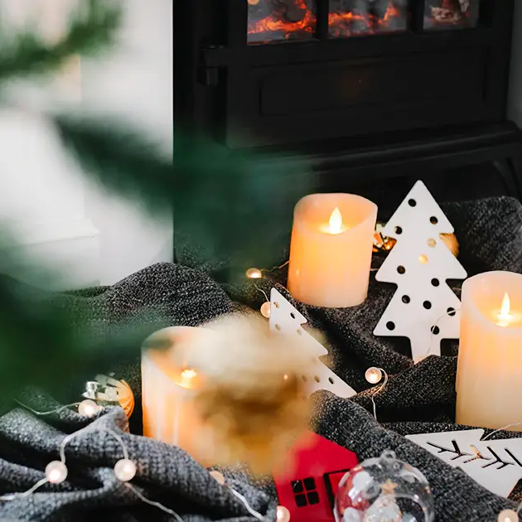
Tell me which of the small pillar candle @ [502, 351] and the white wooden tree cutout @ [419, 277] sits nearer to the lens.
the small pillar candle
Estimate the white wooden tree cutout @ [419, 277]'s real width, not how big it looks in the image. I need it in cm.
7.5 cm
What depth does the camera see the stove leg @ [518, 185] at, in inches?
65.0 in
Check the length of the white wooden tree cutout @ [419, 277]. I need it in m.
0.148 m
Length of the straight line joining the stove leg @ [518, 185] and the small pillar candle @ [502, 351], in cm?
49.8 cm
